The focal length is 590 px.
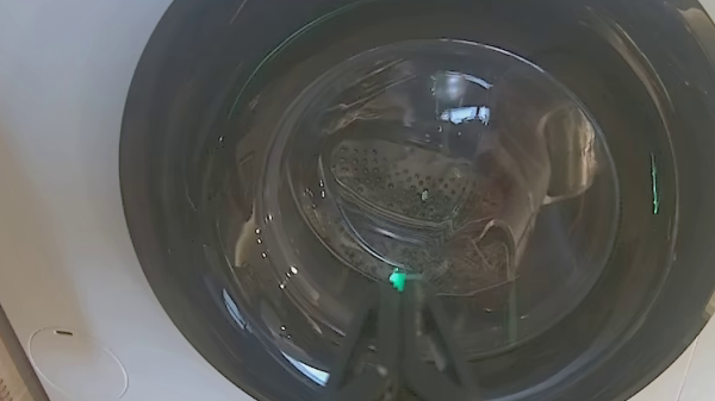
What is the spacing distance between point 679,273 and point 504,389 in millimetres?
192

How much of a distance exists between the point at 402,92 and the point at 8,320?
472 mm

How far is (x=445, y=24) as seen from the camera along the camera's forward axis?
0.393 metres

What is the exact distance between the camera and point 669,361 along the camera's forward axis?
18.36 inches

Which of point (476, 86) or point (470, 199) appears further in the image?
point (470, 199)

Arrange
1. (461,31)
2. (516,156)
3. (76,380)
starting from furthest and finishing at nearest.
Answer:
(76,380)
(516,156)
(461,31)

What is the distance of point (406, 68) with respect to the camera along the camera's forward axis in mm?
429

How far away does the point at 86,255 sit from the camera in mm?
578

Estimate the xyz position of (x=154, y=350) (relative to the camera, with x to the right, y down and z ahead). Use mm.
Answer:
(-216, 161, 640)

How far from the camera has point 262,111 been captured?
0.437 meters

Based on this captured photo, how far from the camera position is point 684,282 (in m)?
0.442

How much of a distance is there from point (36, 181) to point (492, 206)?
409mm

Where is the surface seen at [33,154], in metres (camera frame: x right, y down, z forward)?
(-0.282, -0.040, 0.538)

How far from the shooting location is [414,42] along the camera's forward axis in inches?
16.20

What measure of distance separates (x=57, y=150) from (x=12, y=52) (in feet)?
0.281

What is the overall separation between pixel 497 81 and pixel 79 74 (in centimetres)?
32.7

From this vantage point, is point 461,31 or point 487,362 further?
point 487,362

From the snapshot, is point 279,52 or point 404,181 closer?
point 279,52

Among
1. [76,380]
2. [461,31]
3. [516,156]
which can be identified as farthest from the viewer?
[76,380]

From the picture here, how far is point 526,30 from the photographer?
0.383m

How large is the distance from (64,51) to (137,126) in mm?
78

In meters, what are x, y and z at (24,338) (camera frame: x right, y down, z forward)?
(-0.351, 0.147, 0.641)

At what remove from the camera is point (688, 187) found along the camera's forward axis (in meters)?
0.411
